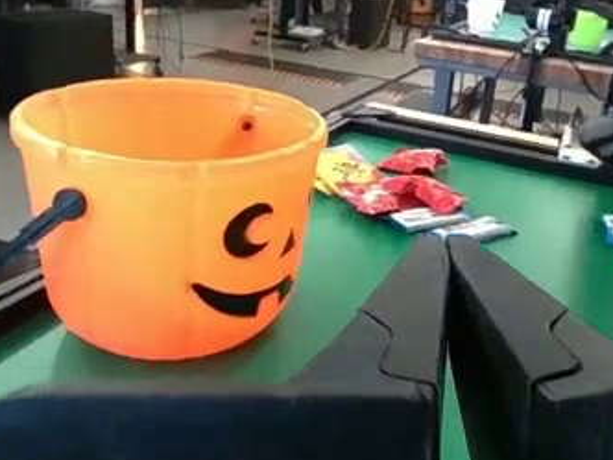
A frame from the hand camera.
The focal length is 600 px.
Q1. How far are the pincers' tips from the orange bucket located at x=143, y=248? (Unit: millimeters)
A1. 229 mm

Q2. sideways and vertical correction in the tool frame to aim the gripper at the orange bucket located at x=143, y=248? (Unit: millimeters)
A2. left by 135 mm; down by 86 mm

